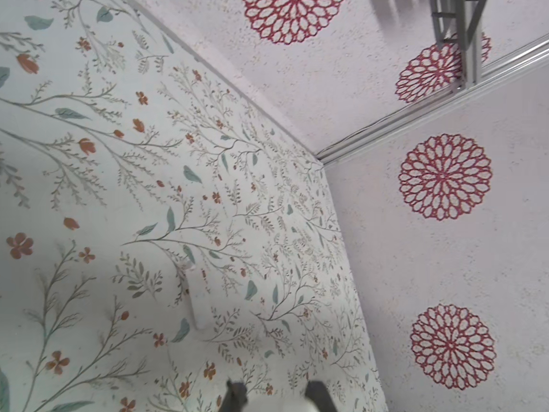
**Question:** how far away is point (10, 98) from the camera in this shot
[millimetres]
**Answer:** Approx. 256 millimetres.

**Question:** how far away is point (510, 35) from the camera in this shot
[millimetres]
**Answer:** Approx. 692 millimetres.

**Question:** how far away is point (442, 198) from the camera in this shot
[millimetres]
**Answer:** Approx. 784 millimetres.

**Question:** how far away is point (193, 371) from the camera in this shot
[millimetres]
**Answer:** Approx. 308 millimetres.

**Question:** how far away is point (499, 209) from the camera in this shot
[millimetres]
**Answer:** Approx. 718 millimetres.

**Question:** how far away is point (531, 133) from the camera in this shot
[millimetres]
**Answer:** Approx. 714 millimetres.

